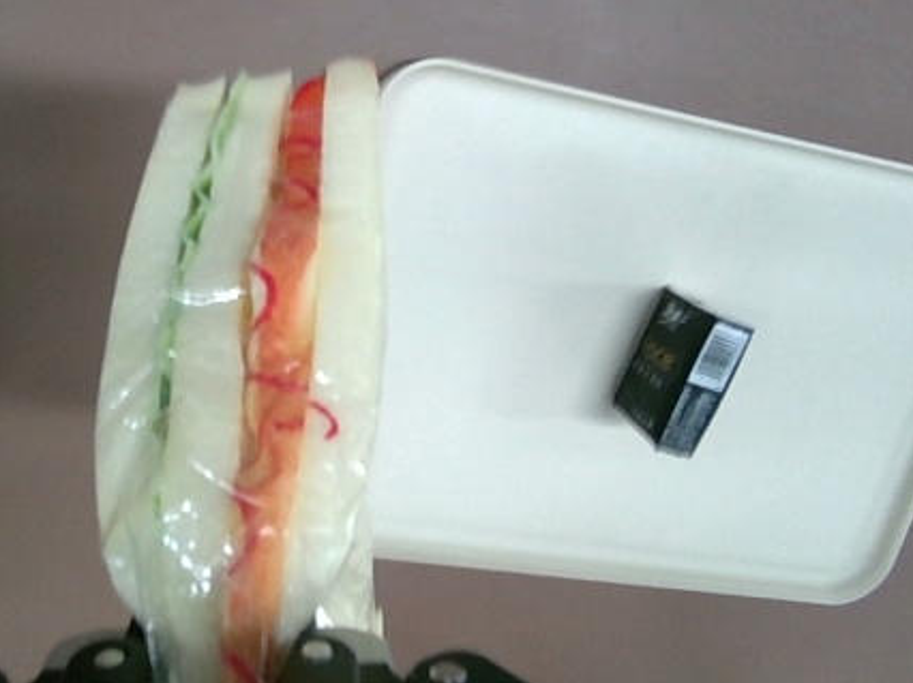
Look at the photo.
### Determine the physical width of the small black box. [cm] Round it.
I'd estimate 5cm.

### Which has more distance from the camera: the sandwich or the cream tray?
That would be the cream tray.

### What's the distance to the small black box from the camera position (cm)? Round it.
Roughly 41cm from the viewpoint.

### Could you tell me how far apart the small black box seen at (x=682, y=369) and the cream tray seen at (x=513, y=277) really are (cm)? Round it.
My estimate is 9cm.

